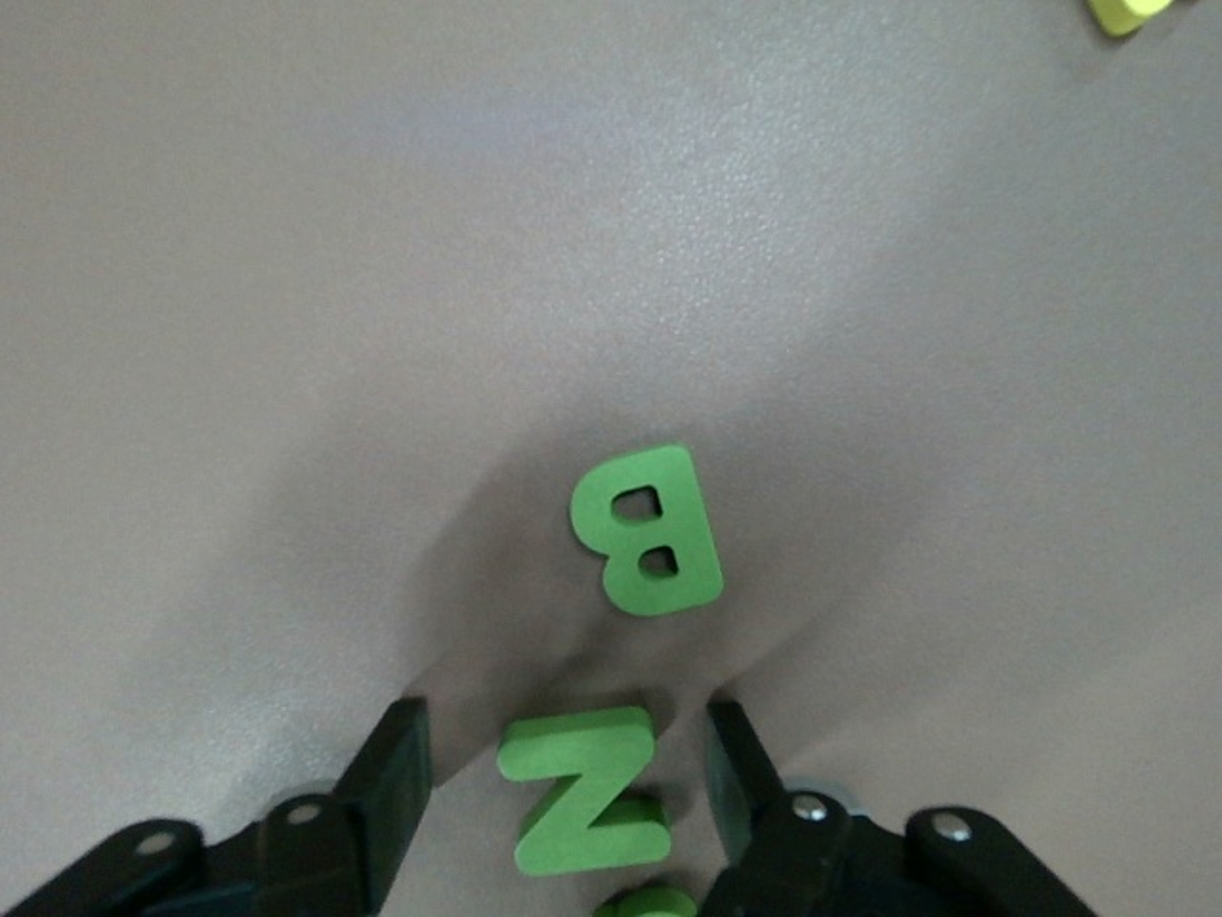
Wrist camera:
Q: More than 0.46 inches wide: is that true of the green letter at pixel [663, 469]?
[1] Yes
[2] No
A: [1] Yes
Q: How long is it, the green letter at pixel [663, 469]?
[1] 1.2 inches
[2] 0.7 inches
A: [1] 1.2 inches
